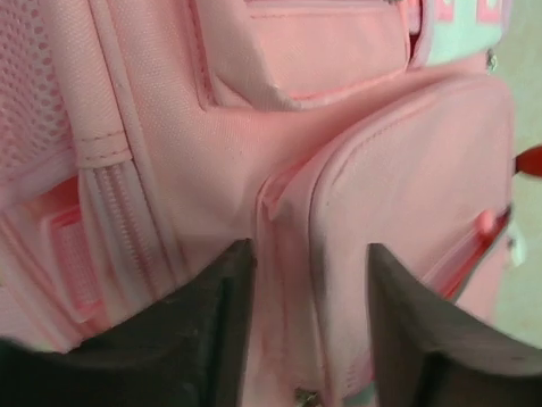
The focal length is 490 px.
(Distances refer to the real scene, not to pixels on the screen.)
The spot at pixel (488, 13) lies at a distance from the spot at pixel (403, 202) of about 145 mm.
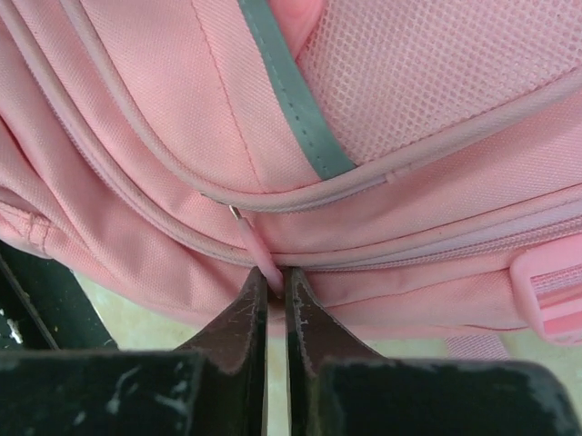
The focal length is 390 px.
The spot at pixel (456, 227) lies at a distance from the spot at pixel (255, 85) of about 79 mm.
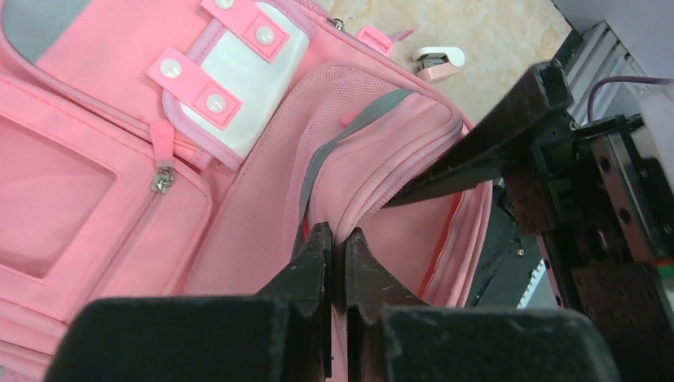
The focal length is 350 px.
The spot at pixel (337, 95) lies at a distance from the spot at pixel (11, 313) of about 239 mm.
